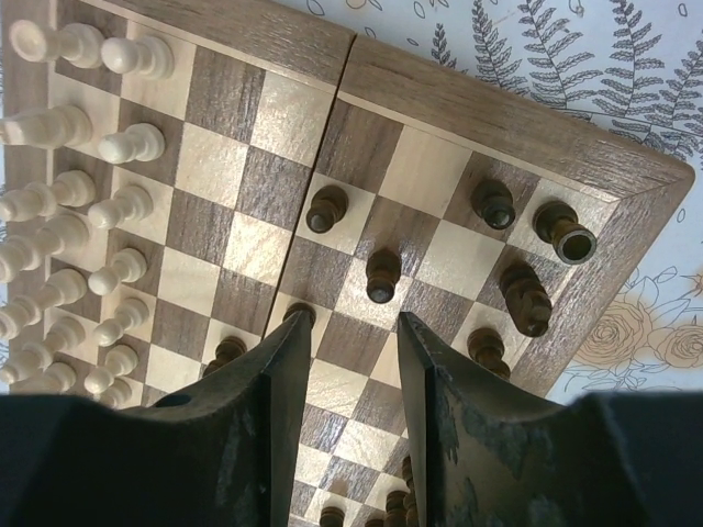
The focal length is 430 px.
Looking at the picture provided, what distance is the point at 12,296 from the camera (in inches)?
9.36

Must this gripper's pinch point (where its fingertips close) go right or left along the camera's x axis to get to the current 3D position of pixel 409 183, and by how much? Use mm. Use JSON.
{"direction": "right", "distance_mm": 24}

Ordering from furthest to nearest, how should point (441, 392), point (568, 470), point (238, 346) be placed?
point (238, 346) → point (441, 392) → point (568, 470)

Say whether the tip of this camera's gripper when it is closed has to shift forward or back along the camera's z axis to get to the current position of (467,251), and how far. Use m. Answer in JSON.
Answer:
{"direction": "forward", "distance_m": 0.039}

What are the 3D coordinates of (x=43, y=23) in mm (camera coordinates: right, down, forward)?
(-128, -100, 174)

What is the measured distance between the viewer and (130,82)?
0.587 ft

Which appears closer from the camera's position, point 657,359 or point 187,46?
point 187,46

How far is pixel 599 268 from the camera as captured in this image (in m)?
0.184

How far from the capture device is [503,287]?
0.608 ft

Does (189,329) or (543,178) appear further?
(189,329)

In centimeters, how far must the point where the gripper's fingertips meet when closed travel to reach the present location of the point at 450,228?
6.6

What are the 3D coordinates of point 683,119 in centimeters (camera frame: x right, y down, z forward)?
(13.7, -6.2, 17.8)

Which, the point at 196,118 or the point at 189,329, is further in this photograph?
the point at 189,329

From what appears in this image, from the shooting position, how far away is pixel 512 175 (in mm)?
173

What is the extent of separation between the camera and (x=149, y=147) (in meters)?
0.179

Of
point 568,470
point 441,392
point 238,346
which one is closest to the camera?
point 568,470

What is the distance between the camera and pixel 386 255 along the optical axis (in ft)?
0.625

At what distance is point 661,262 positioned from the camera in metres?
0.203

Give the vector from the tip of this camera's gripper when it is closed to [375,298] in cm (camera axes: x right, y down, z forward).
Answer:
(0.9, -0.7, 2.3)

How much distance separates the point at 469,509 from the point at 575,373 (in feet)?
0.649

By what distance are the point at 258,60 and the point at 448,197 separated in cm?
9.3

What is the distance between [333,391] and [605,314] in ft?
0.479

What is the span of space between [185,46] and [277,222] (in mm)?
79

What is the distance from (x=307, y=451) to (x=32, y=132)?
0.205 meters

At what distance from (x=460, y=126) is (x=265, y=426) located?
0.134 m

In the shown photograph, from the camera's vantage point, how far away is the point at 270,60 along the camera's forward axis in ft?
0.549

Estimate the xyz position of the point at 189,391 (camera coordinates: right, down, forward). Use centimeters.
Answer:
(-3.2, 2.4, 8.2)
